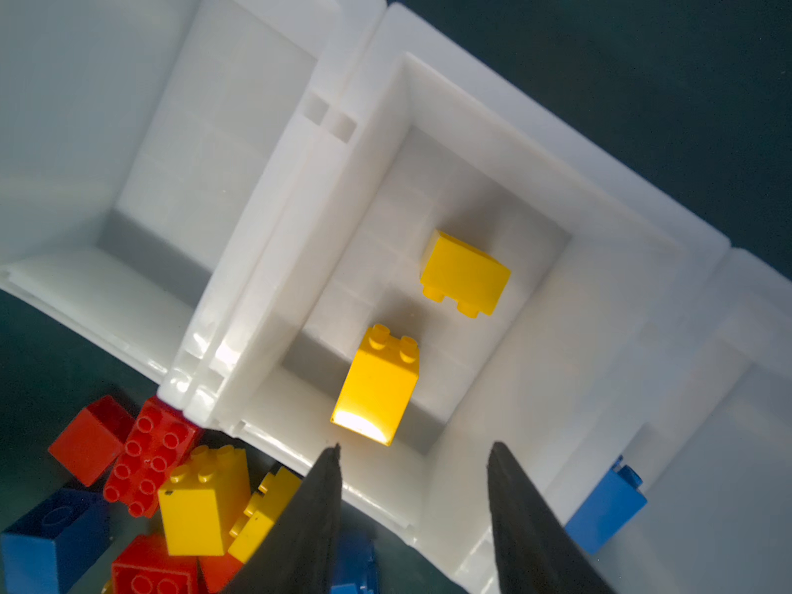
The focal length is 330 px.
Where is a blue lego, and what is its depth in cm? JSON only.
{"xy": [54, 543], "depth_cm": 18.7}
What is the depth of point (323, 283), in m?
0.177
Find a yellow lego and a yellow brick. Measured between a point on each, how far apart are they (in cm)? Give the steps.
Yellow lego: at (463, 275), depth ≈ 13.9 cm
Yellow brick: at (383, 370), depth ≈ 15.8 cm
Offset in the image plane ≈ 5.4 cm
Depth offset = 15.8 − 13.9 = 1.9 cm
Distance = √(offset in the image plane² + depth offset²) = √(5.4² + 1.9²) = 5.7 cm
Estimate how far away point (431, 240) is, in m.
0.172
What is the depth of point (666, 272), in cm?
10.9
